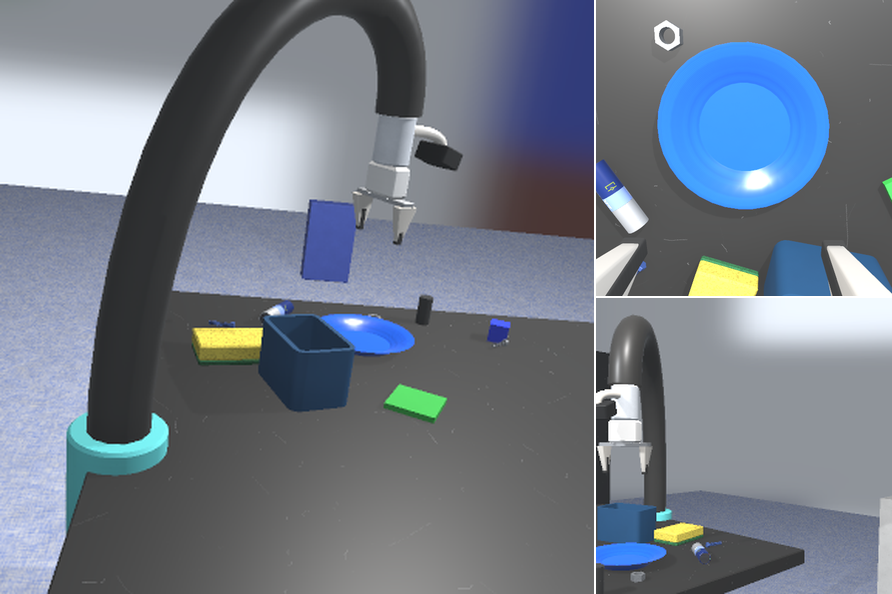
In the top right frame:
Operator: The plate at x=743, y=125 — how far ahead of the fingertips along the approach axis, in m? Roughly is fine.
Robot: About 0.15 metres.
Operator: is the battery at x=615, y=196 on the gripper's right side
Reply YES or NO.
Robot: NO.
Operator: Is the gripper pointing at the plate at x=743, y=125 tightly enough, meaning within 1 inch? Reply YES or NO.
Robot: YES.
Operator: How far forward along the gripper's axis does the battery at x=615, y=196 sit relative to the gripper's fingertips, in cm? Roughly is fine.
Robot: About 14 centimetres.
